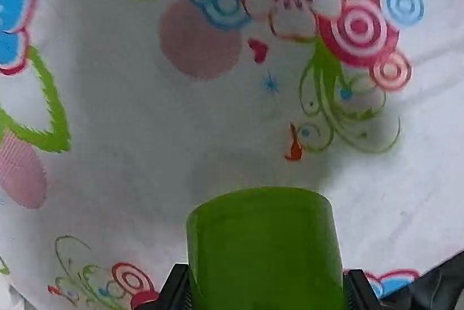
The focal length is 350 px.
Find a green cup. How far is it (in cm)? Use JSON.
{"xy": [263, 249], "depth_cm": 9.5}
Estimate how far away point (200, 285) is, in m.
0.098
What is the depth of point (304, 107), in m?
0.140
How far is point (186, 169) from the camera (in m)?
0.164
